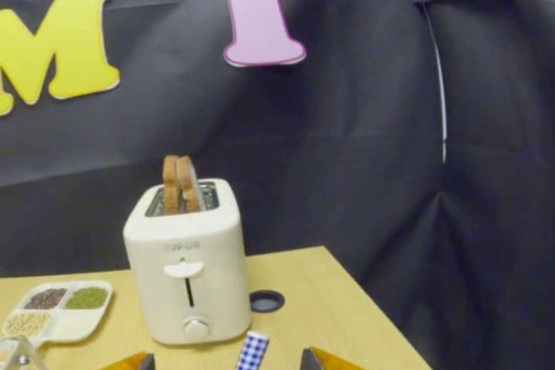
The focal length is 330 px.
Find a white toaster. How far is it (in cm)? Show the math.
Location: (186, 244)
Opposite edges: (131, 270), (244, 255)
Apparent size = sqrt((244 - 131)^2 + (270 - 255)^2) = 114 px
Physical size: about 11.8 cm
Depth = focal length * physical size / apparent size = 330 * 11.8 / 114 = 34.2 cm
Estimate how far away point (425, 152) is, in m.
0.664
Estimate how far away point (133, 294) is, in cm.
48.9
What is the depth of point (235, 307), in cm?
34.3
